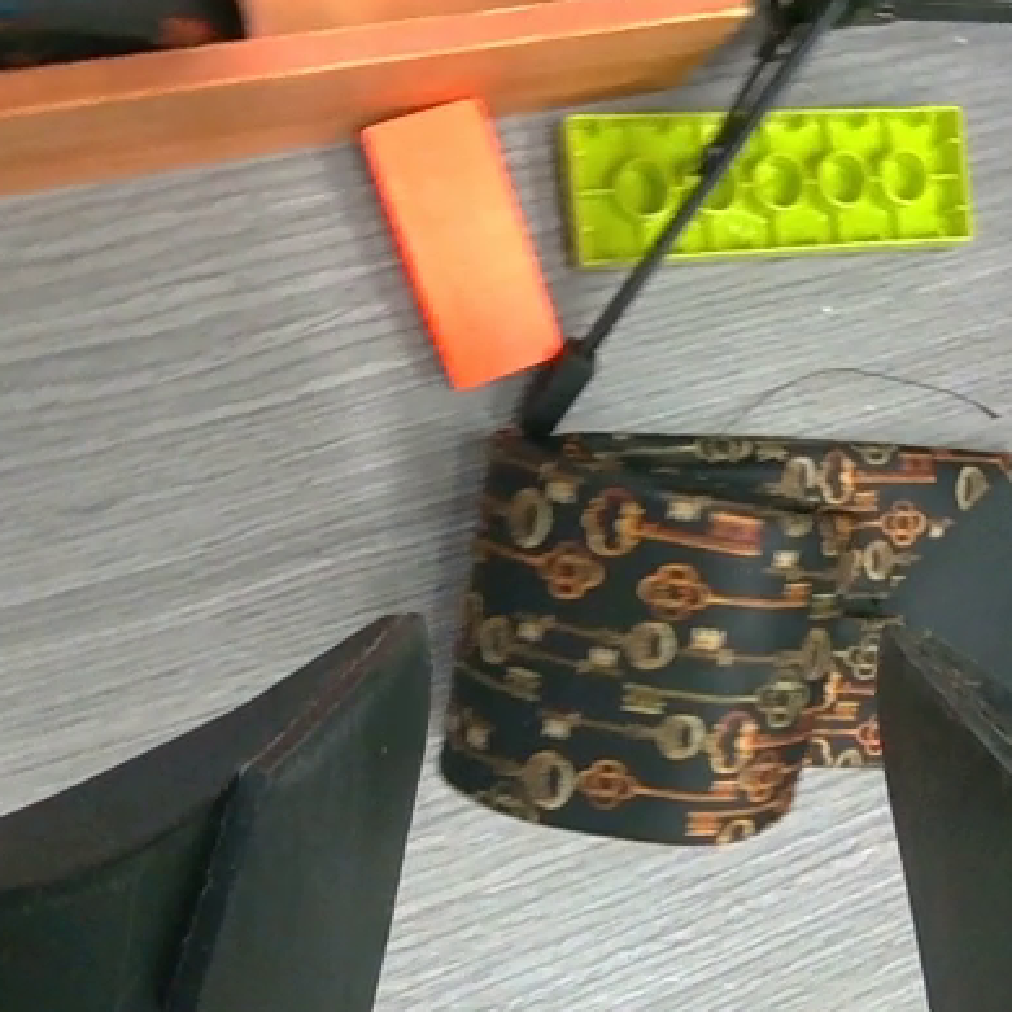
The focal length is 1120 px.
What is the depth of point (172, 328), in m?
0.23
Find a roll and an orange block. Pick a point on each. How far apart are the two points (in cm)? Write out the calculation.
Roll: pixel (657, 655), depth ≈ 20.2 cm
Orange block: pixel (460, 245), depth ≈ 22.7 cm
Difference across the image ≈ 8.9 cm
Depth difference = 22.7 − 20.2 = 2.5 cm
Total distance = √(difference across the image² + depth difference²) = √(8.9² + 2.5²) = 9.2 cm
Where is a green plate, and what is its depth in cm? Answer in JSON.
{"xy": [777, 185], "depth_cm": 25.7}
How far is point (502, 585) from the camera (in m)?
0.21
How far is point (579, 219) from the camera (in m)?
0.24
